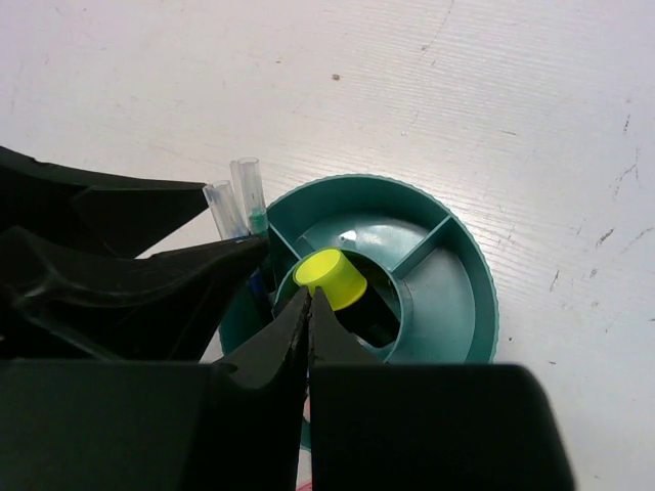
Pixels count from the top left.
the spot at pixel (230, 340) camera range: 231 mm
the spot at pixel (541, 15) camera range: 297 mm
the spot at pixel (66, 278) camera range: 95 mm
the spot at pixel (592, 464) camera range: 253 mm
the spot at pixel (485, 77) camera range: 302 mm
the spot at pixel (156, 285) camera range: 129 mm
